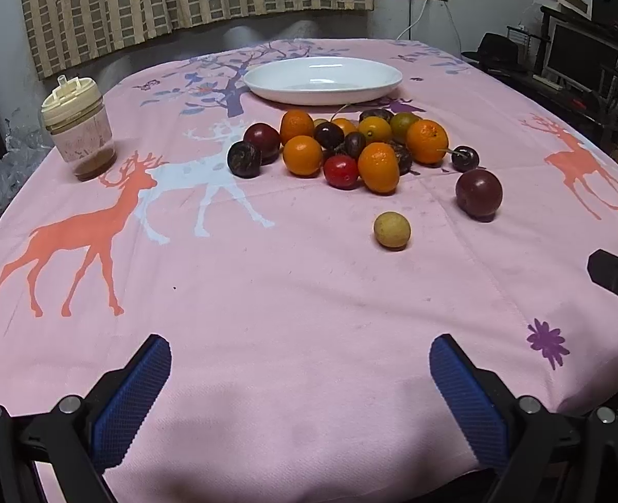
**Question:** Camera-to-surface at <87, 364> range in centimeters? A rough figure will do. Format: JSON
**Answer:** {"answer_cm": 16}

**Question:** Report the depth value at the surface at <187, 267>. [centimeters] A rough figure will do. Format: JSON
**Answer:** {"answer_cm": 21}

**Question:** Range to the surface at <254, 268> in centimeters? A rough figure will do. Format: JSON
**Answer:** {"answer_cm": 21}

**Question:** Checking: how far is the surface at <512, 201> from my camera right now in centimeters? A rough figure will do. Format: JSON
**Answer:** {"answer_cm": 25}

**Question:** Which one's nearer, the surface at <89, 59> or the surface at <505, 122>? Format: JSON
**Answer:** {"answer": "surface at <505, 122>"}

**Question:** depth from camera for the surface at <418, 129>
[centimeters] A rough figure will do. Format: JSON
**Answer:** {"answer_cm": 28}

